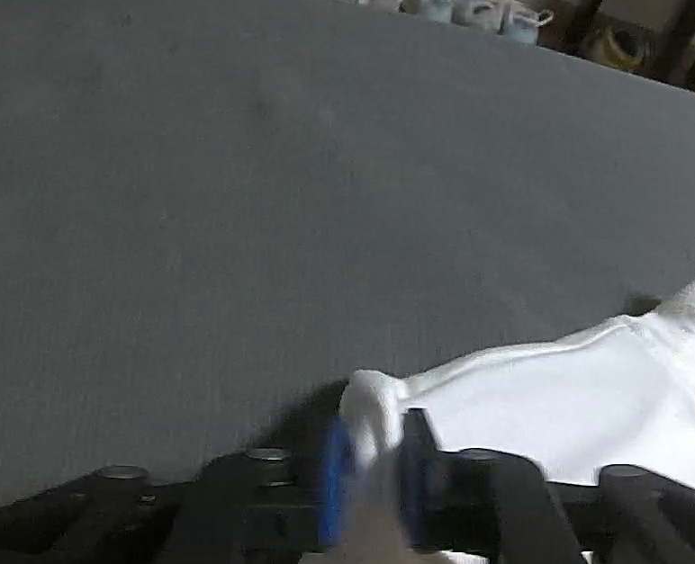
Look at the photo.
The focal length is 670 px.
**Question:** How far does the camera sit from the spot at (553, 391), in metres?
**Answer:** roughly 0.149 m

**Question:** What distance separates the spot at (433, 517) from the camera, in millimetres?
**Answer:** roughly 98 mm

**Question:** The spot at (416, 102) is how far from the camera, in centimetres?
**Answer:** roughly 23.7 cm

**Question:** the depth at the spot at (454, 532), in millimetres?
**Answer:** roughly 98 mm

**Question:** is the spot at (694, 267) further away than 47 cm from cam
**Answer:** no

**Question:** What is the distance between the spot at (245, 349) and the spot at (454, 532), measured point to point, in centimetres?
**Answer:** roughly 7.3 cm

